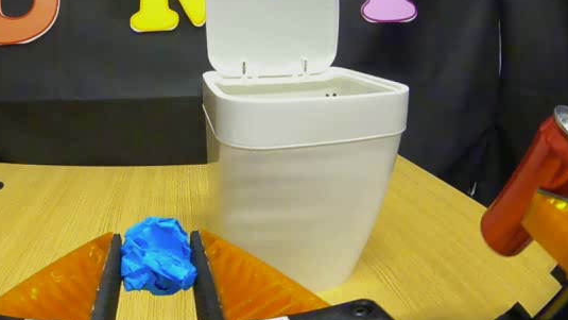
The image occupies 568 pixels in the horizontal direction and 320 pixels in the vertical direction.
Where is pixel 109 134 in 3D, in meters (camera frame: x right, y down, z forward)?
(-0.369, -0.055, 0.655)

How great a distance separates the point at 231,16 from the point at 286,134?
0.719 ft

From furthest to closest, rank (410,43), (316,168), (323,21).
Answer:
1. (410,43)
2. (323,21)
3. (316,168)

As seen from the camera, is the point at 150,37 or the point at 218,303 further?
the point at 150,37

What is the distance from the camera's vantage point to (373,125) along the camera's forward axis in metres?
0.30

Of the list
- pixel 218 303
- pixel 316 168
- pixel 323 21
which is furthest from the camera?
pixel 323 21

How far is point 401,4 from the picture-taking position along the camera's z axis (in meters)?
0.76

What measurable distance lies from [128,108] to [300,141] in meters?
0.50

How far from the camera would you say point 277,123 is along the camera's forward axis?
27.2 cm

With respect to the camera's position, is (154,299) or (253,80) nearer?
(154,299)

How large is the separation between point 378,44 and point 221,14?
55.0 cm

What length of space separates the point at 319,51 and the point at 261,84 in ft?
0.32

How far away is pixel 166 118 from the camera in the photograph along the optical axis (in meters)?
0.68

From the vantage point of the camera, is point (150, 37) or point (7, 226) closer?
point (7, 226)

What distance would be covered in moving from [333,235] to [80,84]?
611 millimetres

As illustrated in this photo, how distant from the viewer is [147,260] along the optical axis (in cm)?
12.1

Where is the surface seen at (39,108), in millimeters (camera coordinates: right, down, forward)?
(-521, -111, 586)

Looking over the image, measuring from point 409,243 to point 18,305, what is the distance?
531 millimetres

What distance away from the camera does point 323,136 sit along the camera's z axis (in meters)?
0.29

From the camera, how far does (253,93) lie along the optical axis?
1.409 feet

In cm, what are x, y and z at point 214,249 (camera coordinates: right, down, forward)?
(-2.6, 4.3, 13.6)

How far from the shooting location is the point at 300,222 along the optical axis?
0.33m

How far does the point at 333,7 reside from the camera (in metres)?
0.42
